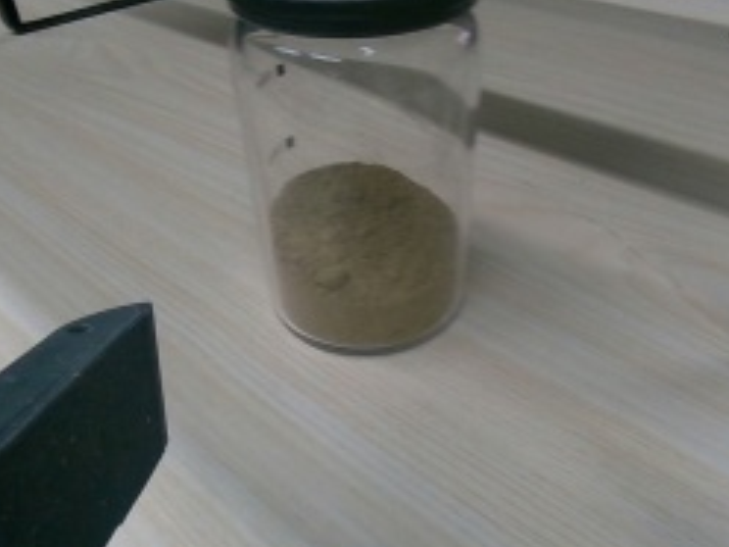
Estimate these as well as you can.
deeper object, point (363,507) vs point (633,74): point (633,74)
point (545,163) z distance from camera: 15.0 cm
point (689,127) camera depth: 16.4 cm
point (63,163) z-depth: 15.6 cm
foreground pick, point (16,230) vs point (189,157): point (16,230)
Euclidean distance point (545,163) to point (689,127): 4.6 cm
